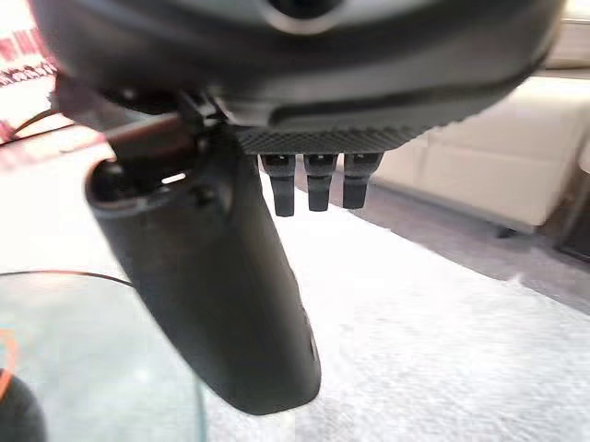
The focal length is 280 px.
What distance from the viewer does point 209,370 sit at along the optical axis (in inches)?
3.26

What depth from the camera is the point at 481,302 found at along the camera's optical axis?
1.842ft

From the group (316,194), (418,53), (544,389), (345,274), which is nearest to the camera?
(418,53)

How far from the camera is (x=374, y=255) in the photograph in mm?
734

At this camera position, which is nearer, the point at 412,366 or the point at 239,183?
the point at 239,183

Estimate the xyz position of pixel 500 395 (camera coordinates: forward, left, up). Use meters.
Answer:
(0.419, -0.313, -0.255)

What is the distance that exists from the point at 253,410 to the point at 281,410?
1.1 centimetres

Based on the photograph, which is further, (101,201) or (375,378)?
(375,378)

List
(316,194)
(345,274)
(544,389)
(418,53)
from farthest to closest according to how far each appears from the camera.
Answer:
1. (345,274)
2. (544,389)
3. (316,194)
4. (418,53)

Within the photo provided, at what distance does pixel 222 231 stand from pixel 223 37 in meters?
0.035

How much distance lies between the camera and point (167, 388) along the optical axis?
51.9 centimetres

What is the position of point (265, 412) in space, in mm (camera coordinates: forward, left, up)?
(99, 10, -66)

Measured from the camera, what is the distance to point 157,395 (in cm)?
51.0

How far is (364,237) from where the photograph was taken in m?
0.804

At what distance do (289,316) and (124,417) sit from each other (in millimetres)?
593

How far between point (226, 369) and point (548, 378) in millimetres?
572

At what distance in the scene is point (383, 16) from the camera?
0.136 ft

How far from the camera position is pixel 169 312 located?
0.069 m

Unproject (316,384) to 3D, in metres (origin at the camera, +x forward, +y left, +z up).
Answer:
(0.111, -0.009, -0.063)

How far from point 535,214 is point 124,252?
0.791 metres

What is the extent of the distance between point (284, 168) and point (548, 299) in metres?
0.665

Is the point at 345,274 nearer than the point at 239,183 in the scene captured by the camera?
No

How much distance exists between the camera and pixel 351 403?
17.51 inches
